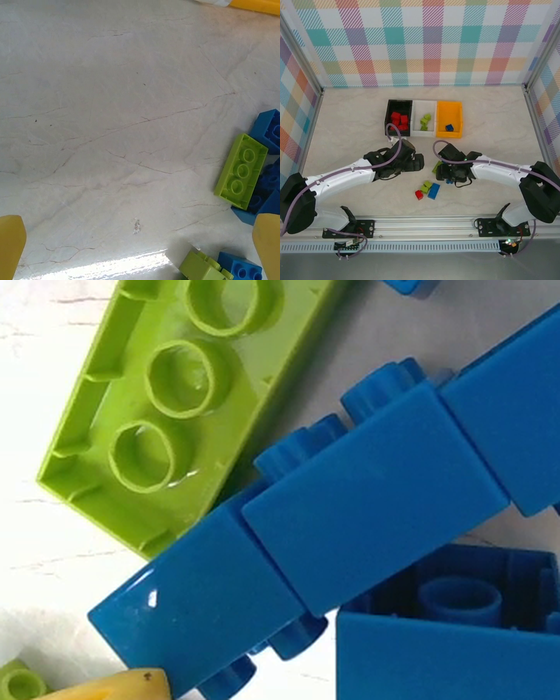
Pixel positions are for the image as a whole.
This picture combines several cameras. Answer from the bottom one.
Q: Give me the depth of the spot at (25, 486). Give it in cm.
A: 13.6
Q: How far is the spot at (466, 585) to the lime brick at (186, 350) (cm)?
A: 6.1
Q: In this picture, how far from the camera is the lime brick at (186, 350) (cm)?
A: 10.6
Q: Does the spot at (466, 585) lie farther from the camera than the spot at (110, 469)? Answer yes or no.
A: no
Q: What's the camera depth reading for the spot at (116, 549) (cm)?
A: 13.2
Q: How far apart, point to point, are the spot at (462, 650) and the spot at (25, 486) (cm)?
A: 10.0
